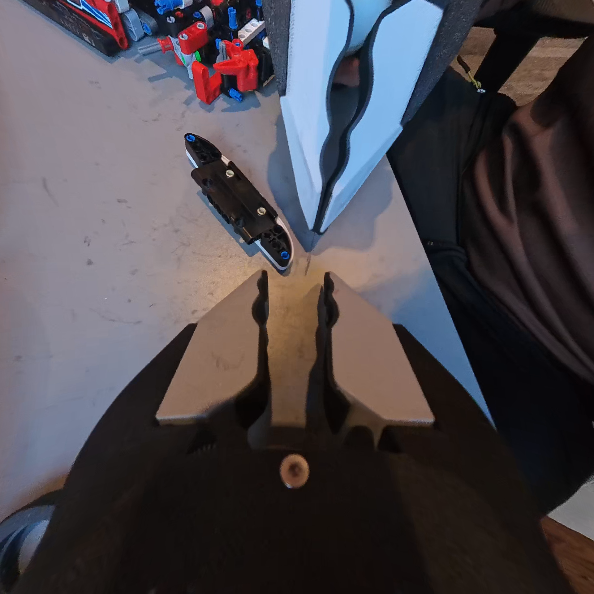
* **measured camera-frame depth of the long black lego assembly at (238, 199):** 15.3 cm.
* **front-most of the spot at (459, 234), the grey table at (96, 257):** The grey table at (96, 257).
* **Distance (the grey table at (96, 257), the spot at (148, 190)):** 5.2 cm.
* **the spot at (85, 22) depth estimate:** 17.2 cm.
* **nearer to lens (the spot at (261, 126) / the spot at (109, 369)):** The spot at (109, 369).
